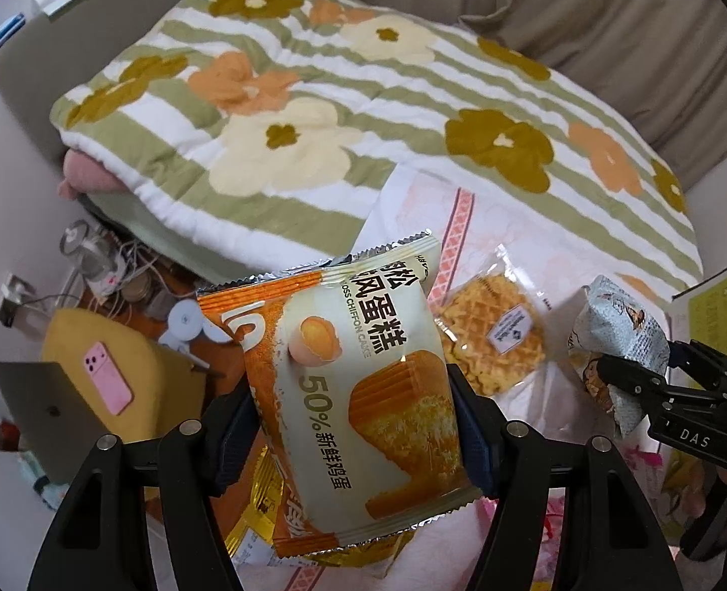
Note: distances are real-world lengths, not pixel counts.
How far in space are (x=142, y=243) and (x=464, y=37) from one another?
47.65 inches

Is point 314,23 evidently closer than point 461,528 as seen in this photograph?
No

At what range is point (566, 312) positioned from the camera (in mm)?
237

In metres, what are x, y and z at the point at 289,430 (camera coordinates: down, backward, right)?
(0.043, -0.090, -0.023)

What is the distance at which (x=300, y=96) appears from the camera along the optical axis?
532 mm

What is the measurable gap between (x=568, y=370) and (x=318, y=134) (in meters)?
0.51

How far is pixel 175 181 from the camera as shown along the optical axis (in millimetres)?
429

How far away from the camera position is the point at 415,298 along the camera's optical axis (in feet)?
0.34

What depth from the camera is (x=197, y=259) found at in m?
0.56

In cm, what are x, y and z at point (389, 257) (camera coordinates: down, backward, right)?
(-1.5, -11.8, 1.0)

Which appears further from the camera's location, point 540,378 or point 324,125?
point 324,125

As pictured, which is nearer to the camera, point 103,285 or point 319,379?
point 319,379

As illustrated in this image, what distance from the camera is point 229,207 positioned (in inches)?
16.65

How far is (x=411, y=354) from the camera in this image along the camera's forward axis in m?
0.10

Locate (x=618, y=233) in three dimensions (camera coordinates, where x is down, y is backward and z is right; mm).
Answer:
(-141, -532, 600)

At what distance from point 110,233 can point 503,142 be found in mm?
1248

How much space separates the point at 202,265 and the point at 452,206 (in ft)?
1.78

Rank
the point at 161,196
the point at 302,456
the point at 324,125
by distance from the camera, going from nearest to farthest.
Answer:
1. the point at 302,456
2. the point at 161,196
3. the point at 324,125

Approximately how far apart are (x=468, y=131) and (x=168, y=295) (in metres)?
0.96

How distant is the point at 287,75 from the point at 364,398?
2.457 feet

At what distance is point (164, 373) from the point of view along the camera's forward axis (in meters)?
0.52

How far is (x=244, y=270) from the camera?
42.6 centimetres

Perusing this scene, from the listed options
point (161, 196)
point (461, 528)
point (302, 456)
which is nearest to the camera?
point (302, 456)
